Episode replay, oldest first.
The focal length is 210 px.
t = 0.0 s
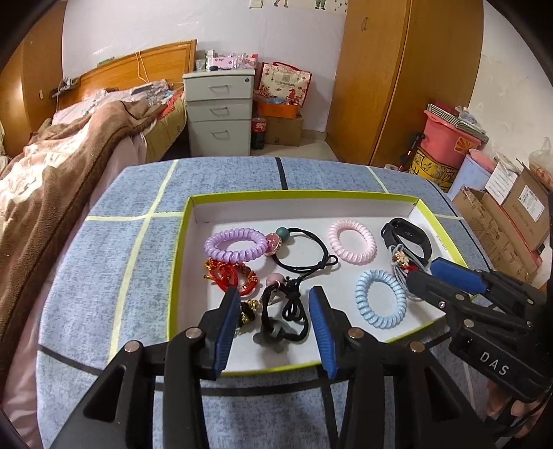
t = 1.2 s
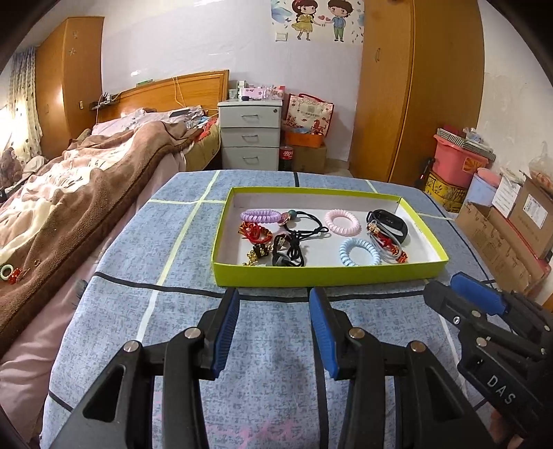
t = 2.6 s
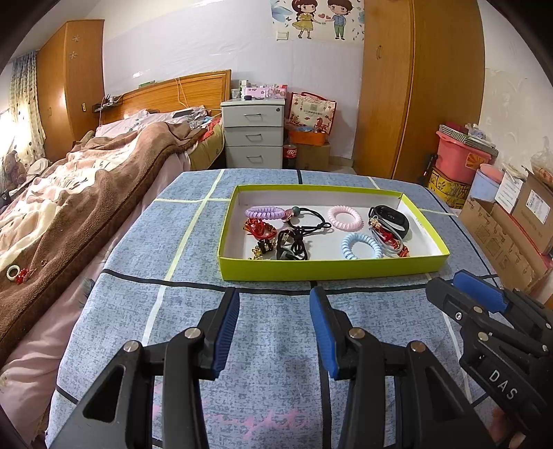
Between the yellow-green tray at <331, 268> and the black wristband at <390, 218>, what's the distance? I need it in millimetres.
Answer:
166 mm
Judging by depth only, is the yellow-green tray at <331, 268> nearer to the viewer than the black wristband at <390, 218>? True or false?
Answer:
True
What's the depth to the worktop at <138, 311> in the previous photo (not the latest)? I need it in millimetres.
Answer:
168 mm
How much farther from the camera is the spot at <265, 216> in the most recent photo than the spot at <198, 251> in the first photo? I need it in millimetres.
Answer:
77 mm
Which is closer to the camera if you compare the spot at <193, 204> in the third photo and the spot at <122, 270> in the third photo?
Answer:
The spot at <122, 270> in the third photo
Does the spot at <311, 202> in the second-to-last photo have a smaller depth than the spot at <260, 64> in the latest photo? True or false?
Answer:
True
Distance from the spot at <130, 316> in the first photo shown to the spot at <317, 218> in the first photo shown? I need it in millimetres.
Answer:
202 mm
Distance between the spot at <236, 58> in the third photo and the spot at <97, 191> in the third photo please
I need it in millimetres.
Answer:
1514 mm
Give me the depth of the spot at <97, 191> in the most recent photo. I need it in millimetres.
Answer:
490 mm
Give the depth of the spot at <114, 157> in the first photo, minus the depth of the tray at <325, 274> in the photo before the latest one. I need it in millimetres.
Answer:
261 mm
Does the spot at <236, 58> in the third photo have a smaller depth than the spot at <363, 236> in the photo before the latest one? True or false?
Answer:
False
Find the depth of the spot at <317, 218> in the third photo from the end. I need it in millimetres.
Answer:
224 mm
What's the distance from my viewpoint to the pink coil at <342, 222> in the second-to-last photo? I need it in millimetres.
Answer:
292 mm
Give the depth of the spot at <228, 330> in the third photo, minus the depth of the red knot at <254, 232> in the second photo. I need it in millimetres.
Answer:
-168 mm
